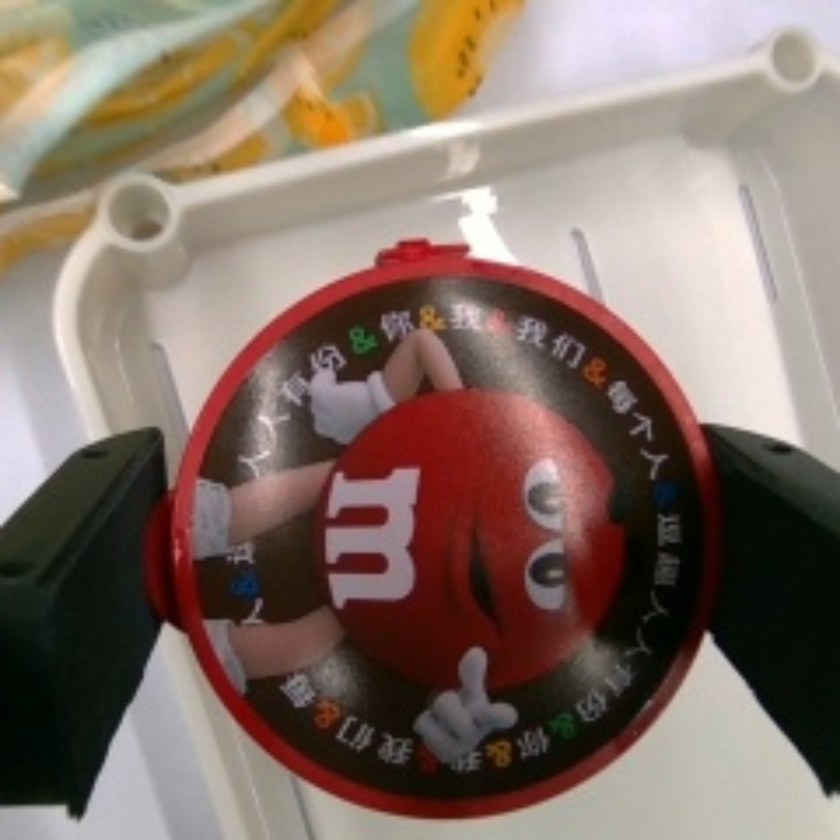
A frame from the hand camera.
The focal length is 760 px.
(1) With the gripper opened to 11 centimeters, will the round red candy tin at (435, 533) fit between the fingers?
Solution: Yes
(2) Report the depth value at the round red candy tin at (435, 533).
Solution: Approx. 8.6 centimeters
